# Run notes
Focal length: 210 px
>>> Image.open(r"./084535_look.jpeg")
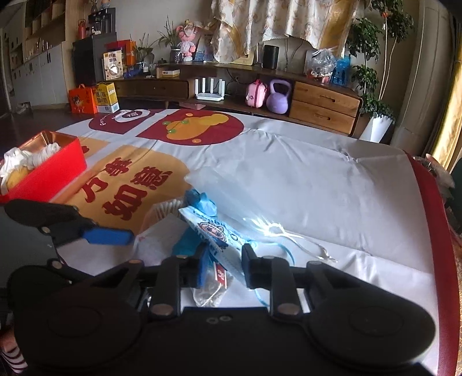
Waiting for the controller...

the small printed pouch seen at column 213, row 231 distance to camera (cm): 14
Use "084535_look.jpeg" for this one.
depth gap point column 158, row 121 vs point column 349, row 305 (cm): 45
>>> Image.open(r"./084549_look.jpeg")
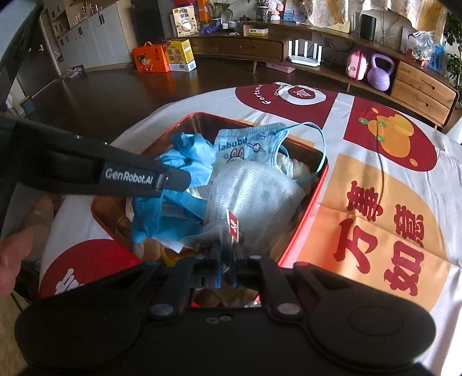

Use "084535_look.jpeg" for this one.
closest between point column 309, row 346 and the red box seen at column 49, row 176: point column 309, row 346
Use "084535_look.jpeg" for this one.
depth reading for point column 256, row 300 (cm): 19
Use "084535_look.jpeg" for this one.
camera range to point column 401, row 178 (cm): 32
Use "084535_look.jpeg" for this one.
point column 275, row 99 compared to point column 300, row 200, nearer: point column 300, row 200
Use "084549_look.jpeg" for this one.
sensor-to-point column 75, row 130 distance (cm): 146
